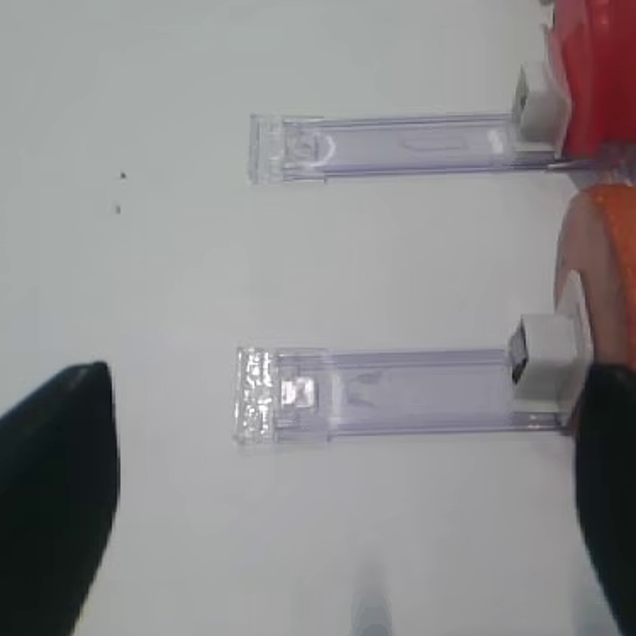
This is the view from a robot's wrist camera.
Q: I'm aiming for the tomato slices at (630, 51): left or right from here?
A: right
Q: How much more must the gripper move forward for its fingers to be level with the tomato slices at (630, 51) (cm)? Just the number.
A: 24.7
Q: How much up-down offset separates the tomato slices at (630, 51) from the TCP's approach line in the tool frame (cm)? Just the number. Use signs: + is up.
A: +0.2
